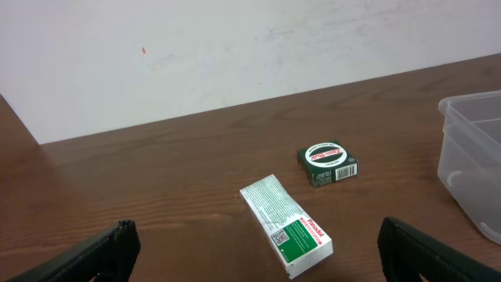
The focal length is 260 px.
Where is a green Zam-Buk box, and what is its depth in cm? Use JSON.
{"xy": [329, 164], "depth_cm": 33.5}
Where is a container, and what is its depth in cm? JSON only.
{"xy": [470, 157], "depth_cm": 24.0}
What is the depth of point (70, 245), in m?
0.34
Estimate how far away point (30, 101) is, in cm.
59.2
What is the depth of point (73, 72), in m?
0.56
